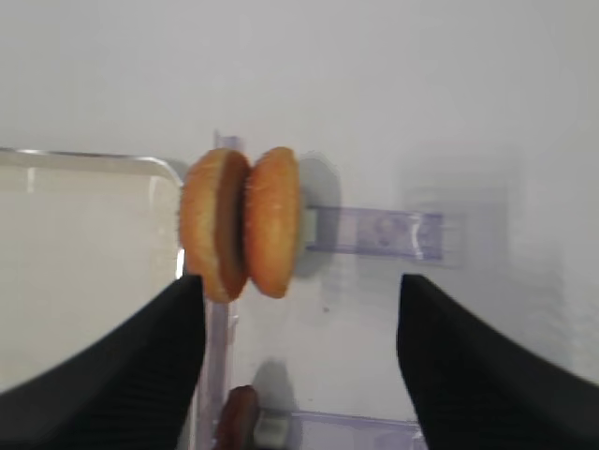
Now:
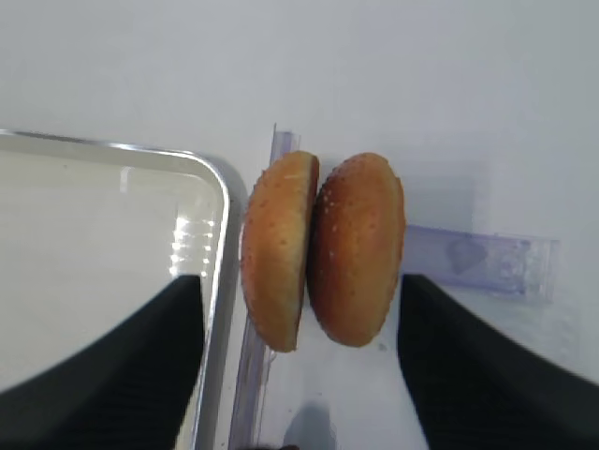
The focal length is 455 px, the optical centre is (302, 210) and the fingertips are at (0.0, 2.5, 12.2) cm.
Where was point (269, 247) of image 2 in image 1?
[189, 217]
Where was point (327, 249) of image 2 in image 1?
[245, 221]
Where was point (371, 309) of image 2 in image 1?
[279, 264]
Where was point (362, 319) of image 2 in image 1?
[274, 271]
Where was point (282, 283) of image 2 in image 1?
[202, 243]
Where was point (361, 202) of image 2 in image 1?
[266, 183]
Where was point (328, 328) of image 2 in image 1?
[255, 282]
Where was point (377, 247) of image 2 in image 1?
[278, 215]
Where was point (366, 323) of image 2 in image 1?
[277, 275]
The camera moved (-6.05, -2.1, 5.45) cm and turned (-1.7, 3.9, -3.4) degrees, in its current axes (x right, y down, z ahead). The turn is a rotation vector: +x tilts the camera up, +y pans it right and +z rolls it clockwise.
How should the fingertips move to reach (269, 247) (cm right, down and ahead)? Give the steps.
Same point in image 1: (189, 217)
Lens distortion: small
Corrected for the turn = (189, 217) rotated by (1.7, -3.9, 3.4) degrees = (156, 196)
Shift in x = 156 - 269 = -113 px
Pixels from centre = 156 - 302 = -146 px
Depth = (focal length · move right - pixels from centre · move ahead) / shift = (455 · (-6.05) - (-146) · 5.45) / (-113) = (-2752.75 - (-795.7)) / (-113) = -1957.05 / (-113) = 17.3 cm
Right of the camera = (x - centre x) · depth / focal length = (269 - 302) · 17.3 / 455 = -1.3 cm
Down from the camera = (y - centre y) · depth / focal length = (247 - 210) · 17.3 / 455 = 1.4 cm
From the fingertips = (right, down, depth) - fingertips = (-1.3, 1.4, 17.3) - (0.0, 2.5, 12.2) = (-1.3, -1.1, 5.1) cm
If I closed now, would that point be between the fingertips? no
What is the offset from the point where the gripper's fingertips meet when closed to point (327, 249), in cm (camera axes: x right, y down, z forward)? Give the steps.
Same point in image 1: (245, 221)
Lens distortion: small
Corrected for the turn = (245, 221) rotated by (1.7, -3.9, 3.4) degrees = (213, 203)
Shift in x = 213 - 327 = -114 px
Pixels from centre = 213 - 302 = -89 px
Depth = (focal length · move right - pixels from centre · move ahead) / shift = (455 · (-6.05) - (-89) · 5.45) / (-114) = (-2752.75 - (-485.05)) / (-114) = -2267.7 / (-114) = 19.9 cm
Right of the camera = (x - centre x) · depth / focal length = (327 - 302) · 19.9 / 455 = 1.1 cm
Down from the camera = (y - centre y) · depth / focal length = (249 - 210) · 19.9 / 455 = 1.7 cm
From the fingertips = (right, down, depth) - fingertips = (1.1, 1.7, 19.9) - (0.0, 2.5, 12.2) = (1.1, -0.8, 7.7) cm
If I closed now, would that point be between the fingertips? no
